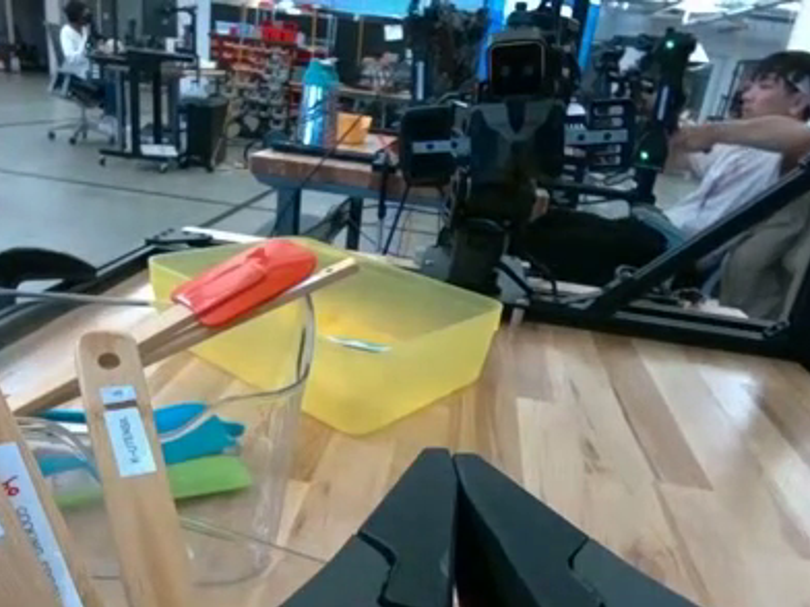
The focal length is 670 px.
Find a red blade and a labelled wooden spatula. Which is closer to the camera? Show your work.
Red blade: at (267, 269), depth ≈ 42.4 cm
Labelled wooden spatula: at (116, 395), depth ≈ 25.3 cm
Compare the depths: 25.3 < 42.4
Closer: labelled wooden spatula
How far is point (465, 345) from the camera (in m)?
0.556
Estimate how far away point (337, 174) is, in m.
2.119
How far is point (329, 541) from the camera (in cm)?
37.9
